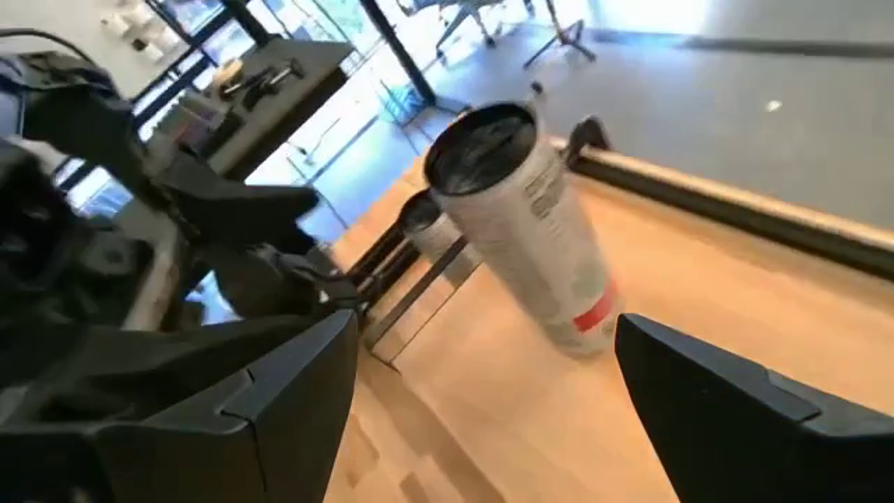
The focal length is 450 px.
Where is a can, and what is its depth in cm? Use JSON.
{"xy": [497, 175], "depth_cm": 17.9}
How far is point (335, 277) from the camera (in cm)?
63.8
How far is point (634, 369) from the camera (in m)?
0.10
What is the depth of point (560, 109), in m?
2.07
